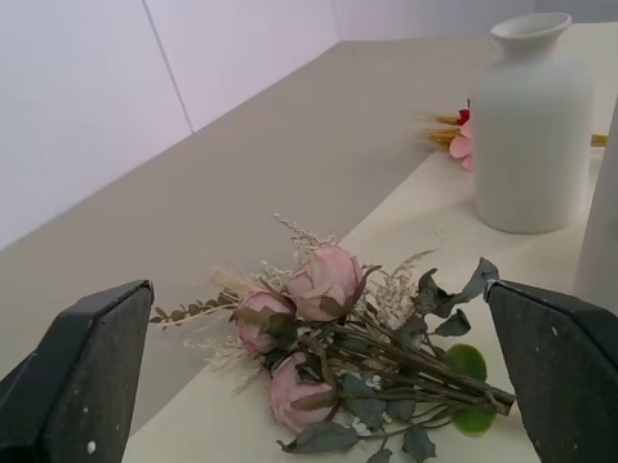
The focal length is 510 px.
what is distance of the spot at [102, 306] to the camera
3.1 inches.
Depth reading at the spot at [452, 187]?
18.5 inches.
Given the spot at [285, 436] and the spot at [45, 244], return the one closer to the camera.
The spot at [285, 436].
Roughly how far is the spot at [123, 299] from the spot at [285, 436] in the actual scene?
8.9 inches.
